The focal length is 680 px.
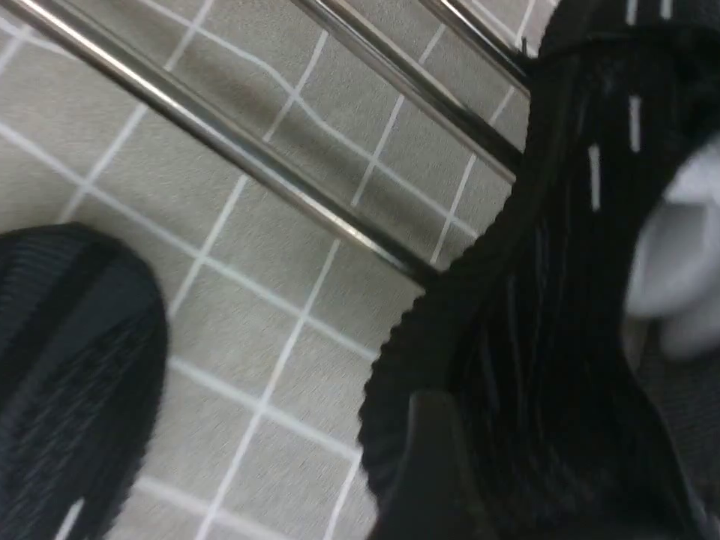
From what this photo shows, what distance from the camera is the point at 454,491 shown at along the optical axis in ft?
0.283

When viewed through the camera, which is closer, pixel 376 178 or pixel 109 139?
pixel 109 139

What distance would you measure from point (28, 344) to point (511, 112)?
27.6 cm

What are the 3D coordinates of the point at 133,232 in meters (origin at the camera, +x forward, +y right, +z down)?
(0.256, -0.086, -0.014)

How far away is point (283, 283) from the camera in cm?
28.7

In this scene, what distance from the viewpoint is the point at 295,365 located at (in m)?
0.283

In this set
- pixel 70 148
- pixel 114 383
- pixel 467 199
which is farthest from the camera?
pixel 467 199

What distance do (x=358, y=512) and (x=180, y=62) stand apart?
20.2 cm

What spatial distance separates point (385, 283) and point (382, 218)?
3.1cm

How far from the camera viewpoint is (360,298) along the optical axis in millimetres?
307

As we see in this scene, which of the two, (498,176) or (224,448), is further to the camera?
(498,176)

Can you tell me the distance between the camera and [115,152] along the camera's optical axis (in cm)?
25.8

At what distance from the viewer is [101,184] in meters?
0.253

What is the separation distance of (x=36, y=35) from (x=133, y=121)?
4.5 centimetres

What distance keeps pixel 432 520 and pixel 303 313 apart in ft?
0.693

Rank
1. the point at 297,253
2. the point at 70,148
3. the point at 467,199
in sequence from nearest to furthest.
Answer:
the point at 70,148, the point at 297,253, the point at 467,199

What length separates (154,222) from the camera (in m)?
0.261

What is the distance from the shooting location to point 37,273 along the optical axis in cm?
19.5

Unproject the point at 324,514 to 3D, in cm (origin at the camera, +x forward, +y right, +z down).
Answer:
(27.8, -1.5, 10.1)

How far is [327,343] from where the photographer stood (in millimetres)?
293

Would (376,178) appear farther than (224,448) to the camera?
Yes

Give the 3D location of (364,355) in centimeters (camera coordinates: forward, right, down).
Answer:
(30.2, 0.2, 3.8)

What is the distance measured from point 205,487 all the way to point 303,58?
0.191m
